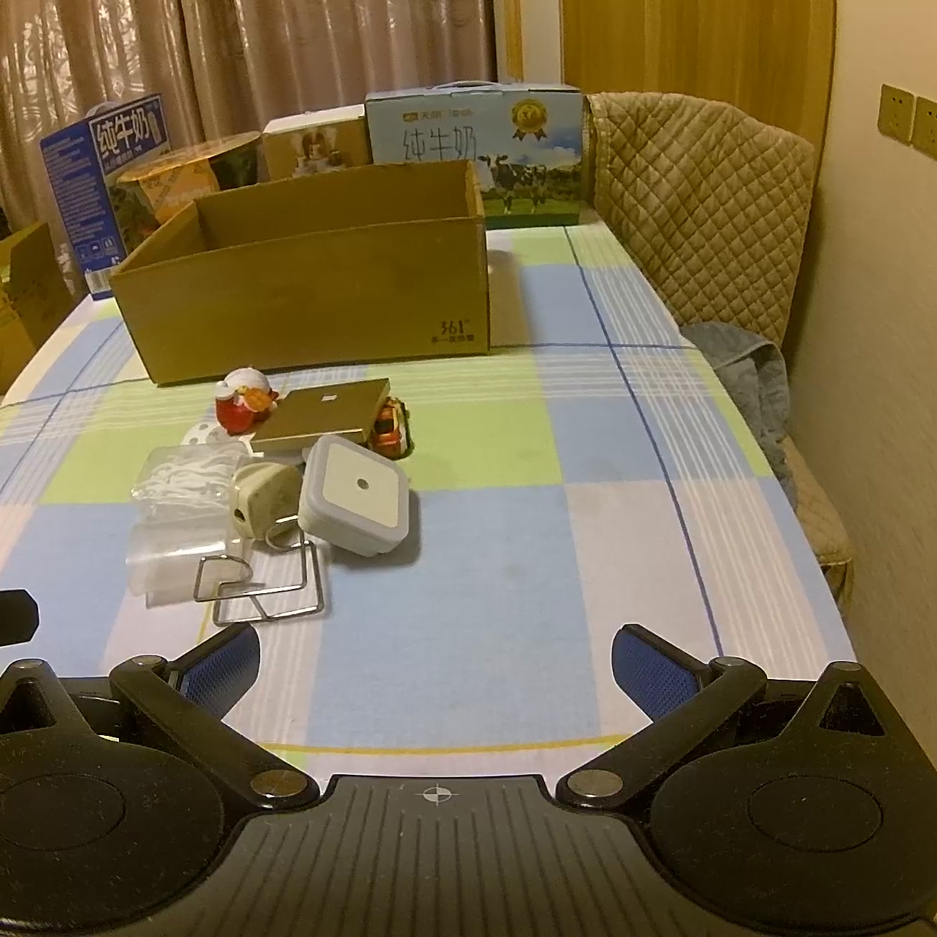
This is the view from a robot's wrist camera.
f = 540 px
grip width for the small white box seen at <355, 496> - 6.6 centimeters
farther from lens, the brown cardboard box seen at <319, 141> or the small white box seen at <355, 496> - the brown cardboard box
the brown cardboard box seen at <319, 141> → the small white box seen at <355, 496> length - 51.2 centimeters
